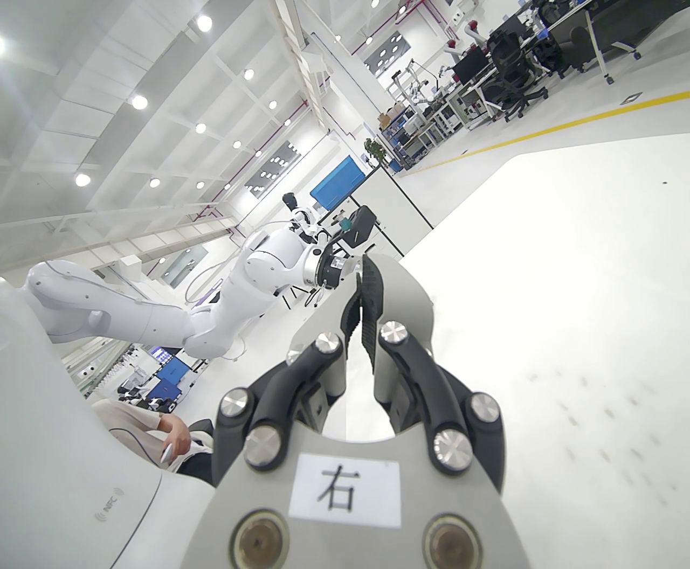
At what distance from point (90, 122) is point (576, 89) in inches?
217.75

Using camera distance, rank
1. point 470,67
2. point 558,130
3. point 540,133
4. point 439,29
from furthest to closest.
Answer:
point 439,29
point 470,67
point 540,133
point 558,130

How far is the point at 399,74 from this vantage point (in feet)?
19.021

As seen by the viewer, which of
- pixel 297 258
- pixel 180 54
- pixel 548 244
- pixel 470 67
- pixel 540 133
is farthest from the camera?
pixel 470 67

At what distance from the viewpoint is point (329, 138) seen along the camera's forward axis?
6018 mm

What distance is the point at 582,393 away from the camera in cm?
18.2

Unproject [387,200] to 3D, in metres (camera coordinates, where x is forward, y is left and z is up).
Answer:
(2.182, -0.403, 0.652)

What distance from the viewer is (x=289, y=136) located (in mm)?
5989

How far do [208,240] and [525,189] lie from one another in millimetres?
6529

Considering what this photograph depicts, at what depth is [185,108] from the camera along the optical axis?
382.8 centimetres

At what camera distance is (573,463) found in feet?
0.517

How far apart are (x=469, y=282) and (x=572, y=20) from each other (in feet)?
12.567

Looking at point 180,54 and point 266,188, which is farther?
point 266,188

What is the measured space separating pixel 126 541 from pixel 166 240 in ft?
21.410

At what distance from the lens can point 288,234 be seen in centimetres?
45.9

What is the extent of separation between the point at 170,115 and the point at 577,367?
16.811 ft

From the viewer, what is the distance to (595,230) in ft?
0.895

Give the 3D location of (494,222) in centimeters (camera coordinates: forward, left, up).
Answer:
(46.2, -28.4, 10.0)

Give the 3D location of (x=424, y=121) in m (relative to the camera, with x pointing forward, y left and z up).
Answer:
(5.437, -1.838, 3.376)

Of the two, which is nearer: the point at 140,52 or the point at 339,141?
the point at 140,52

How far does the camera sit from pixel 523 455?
0.186 m

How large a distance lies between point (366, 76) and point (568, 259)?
240.24 inches
